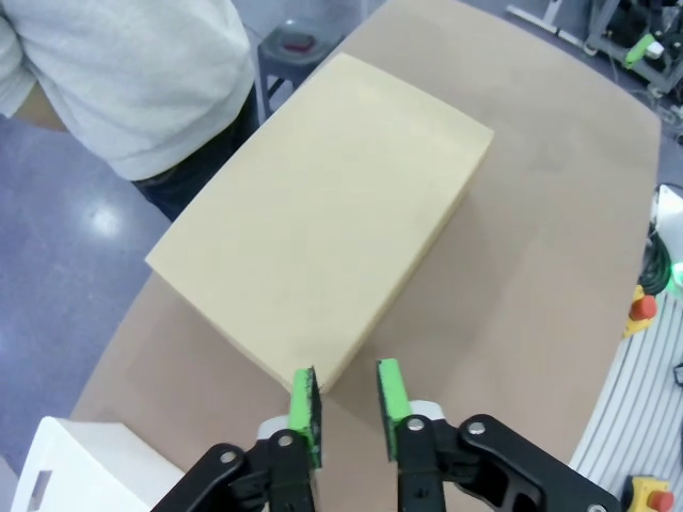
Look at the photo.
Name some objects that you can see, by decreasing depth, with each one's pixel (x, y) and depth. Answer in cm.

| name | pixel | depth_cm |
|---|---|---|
| gray stool | [294, 49] | 122.6 |
| black coiled cable | [656, 272] | 54.6 |
| red emergency stop button | [644, 308] | 46.8 |
| beige rectangular box | [298, 246] | 35.6 |
| white plastic box | [70, 466] | 33.1 |

